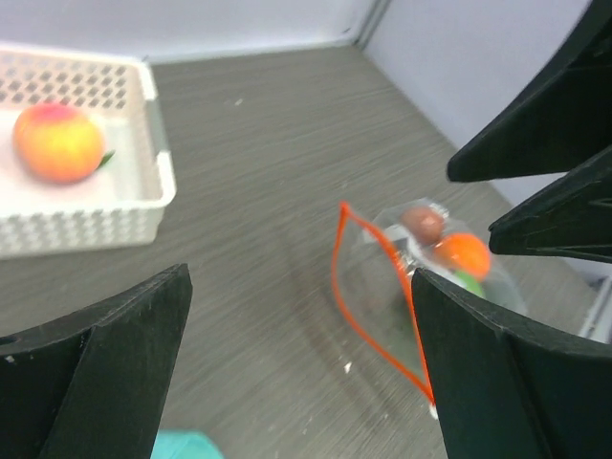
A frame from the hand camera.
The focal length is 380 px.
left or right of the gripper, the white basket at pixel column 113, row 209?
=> left
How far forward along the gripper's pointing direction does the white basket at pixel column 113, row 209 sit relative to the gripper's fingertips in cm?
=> 13.7 centimetres
